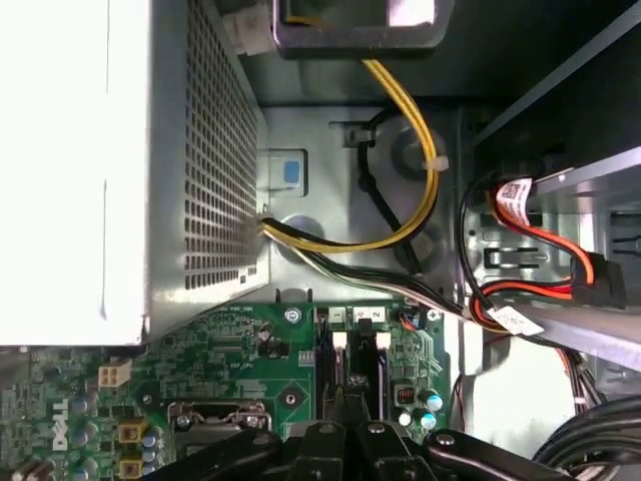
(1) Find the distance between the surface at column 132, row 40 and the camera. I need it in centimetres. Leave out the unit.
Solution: 6.8
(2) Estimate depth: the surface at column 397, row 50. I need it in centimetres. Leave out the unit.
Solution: 7.1
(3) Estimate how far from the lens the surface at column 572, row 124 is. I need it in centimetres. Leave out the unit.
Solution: 12.7
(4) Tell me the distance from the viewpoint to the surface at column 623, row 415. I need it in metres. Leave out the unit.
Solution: 0.145
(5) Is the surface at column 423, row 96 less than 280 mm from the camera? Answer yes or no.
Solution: Yes
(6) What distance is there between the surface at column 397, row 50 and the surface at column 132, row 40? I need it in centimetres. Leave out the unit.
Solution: 4.6
